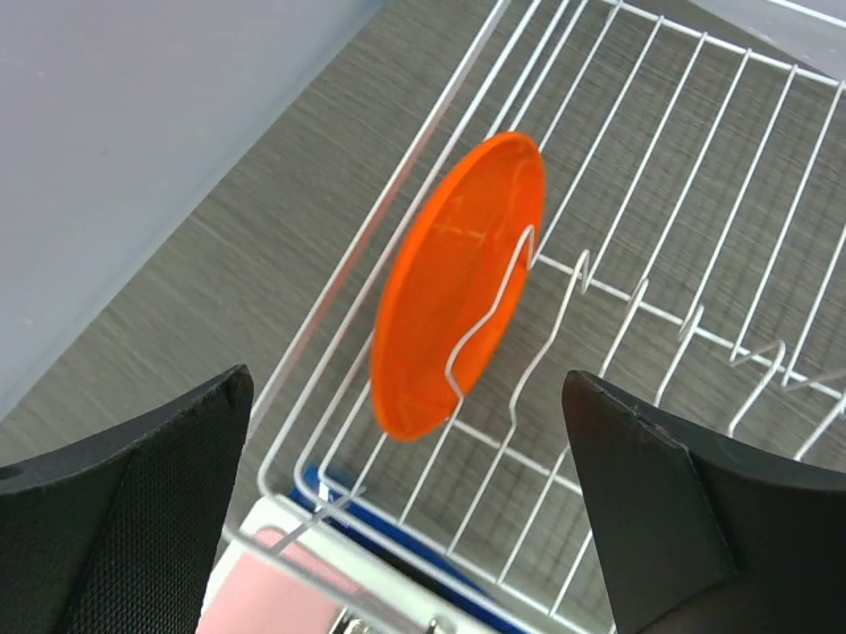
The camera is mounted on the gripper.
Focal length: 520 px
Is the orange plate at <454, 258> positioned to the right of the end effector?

yes

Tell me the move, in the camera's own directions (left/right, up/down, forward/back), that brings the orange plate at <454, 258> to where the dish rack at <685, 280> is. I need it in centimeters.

14.5 to the right; 0.5 down; 7.4 forward

